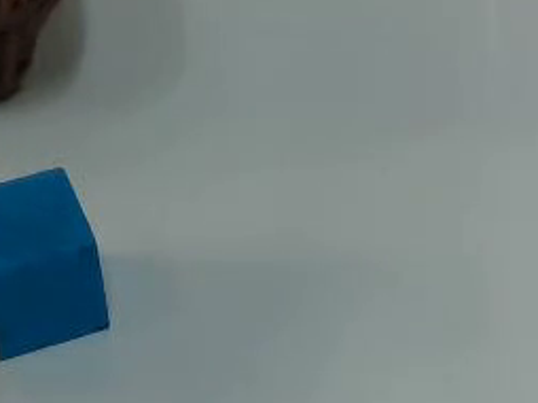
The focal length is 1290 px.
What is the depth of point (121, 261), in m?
0.551
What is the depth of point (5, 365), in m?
0.515
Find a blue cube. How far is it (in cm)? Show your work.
Location: (30, 251)
Opposite edges: (9, 181), (56, 342)
Size in the image = sqrt((56 - 9)^2 + (342 - 181)^2) = 168 px
Real size ≈ 6.5 cm
Depth = focal length * real size / size in the image = 1290 * 6.5 / 168 = 49.9 cm
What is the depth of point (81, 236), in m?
0.487
